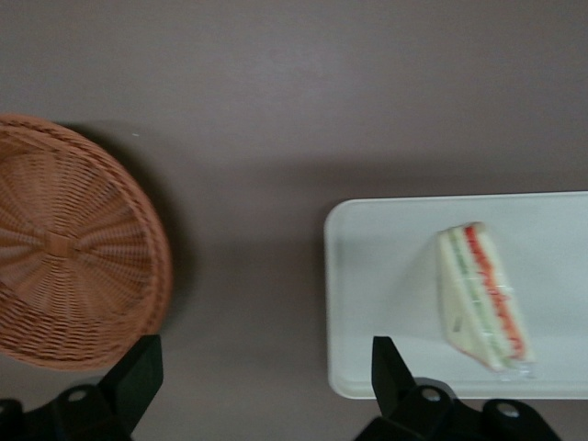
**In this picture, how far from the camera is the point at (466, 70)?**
13.8 inches.

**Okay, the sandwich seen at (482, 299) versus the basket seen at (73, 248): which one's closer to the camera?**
The sandwich.

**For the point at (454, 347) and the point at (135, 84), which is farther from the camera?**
The point at (454, 347).

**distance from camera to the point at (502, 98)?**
14.0 inches.

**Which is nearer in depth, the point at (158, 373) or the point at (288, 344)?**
The point at (158, 373).

